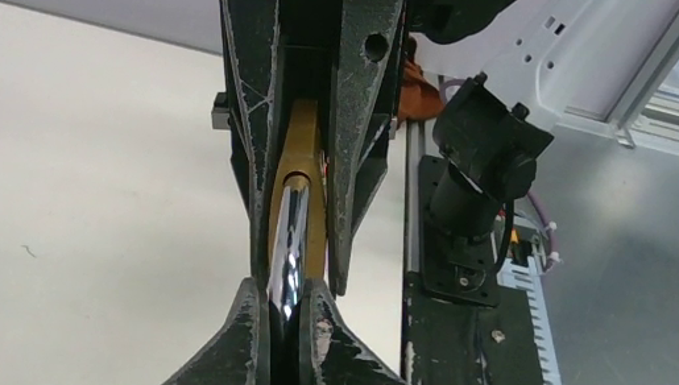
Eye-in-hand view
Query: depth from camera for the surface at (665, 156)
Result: roughly 0.79 meters
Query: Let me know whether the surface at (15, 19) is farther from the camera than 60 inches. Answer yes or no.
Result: no
